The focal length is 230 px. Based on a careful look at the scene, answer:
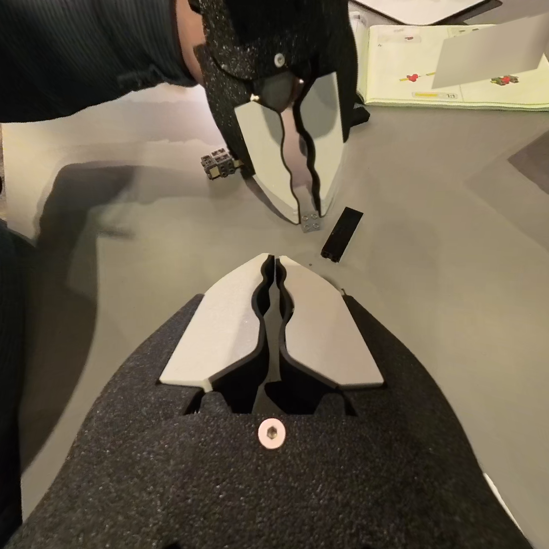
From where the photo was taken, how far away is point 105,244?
0.208 metres

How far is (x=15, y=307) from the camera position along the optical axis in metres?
0.170

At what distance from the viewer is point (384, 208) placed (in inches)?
7.98

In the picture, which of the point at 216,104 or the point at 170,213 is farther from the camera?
the point at 170,213

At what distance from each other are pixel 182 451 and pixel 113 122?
36.9 cm

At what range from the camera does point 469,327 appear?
157 millimetres

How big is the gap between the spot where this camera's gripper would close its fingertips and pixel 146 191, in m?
0.174

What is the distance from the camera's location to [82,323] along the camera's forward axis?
0.179 m

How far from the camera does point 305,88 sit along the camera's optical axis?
0.149m

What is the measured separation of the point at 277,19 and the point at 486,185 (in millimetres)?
212

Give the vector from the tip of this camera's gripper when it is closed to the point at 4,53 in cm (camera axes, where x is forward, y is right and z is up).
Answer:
(2.7, -20.0, 15.4)

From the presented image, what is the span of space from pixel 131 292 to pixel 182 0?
0.201 meters

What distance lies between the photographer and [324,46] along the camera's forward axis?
132 millimetres

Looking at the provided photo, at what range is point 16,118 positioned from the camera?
0.213 metres

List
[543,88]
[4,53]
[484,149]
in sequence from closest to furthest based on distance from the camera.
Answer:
[4,53] < [484,149] < [543,88]

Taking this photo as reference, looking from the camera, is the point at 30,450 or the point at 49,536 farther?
the point at 30,450

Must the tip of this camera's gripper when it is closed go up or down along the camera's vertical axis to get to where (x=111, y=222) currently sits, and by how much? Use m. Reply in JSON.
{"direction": "up", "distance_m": 0.039}

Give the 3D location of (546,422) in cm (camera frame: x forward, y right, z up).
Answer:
(13.3, 15.7, -8.5)

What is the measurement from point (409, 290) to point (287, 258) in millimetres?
109

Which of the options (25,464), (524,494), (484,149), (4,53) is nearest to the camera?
(524,494)

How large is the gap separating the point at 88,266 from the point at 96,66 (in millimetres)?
161

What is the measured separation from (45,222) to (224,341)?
26.5cm

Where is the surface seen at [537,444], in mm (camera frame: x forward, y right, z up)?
(129, 148, -95)

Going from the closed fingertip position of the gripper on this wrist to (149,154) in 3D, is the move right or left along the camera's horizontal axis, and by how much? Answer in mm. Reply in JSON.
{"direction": "left", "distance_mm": 138}

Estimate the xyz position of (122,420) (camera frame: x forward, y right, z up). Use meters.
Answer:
(0.055, -0.036, -0.035)

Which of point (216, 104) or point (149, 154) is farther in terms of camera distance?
point (149, 154)

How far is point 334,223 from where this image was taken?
200mm
